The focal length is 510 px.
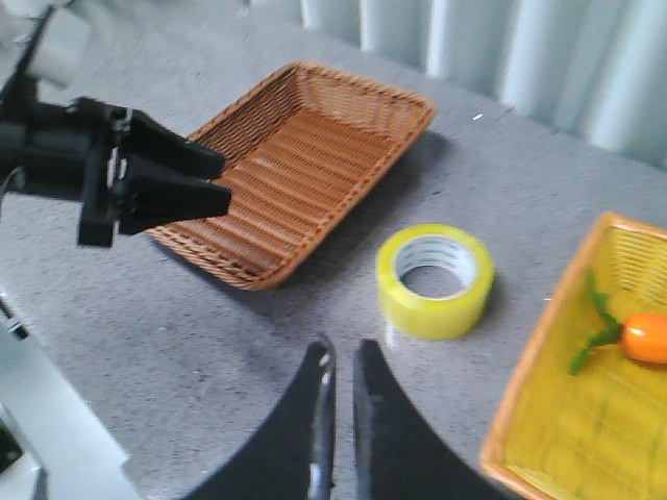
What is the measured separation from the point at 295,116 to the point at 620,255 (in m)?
0.45

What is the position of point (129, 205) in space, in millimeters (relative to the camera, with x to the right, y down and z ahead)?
(-138, -22, 341)

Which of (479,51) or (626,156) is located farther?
(479,51)

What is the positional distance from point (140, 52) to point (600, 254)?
0.84 m

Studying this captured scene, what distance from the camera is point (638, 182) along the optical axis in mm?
608

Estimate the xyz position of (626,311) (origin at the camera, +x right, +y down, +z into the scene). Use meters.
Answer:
(0.272, 0.068, 0.484)

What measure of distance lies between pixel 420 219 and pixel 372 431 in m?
0.54

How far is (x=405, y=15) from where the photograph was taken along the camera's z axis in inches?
31.28

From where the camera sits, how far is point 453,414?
44.5cm

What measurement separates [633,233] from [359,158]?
1.061ft

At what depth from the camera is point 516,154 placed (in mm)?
660

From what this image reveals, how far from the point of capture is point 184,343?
1.705 ft

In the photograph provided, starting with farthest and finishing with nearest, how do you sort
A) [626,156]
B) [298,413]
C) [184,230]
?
[626,156] → [184,230] → [298,413]

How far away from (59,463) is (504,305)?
451 mm

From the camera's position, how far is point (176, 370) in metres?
0.50

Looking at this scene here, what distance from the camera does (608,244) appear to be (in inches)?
19.13

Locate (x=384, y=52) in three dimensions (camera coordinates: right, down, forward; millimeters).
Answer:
(77, -310, 850)

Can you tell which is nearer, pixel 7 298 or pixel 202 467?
pixel 202 467

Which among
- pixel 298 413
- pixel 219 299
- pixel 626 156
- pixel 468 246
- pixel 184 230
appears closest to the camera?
pixel 298 413

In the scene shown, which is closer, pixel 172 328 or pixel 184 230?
pixel 172 328

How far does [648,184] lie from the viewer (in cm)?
60.5

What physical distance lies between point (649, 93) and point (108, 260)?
659 mm

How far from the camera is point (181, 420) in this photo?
465 millimetres
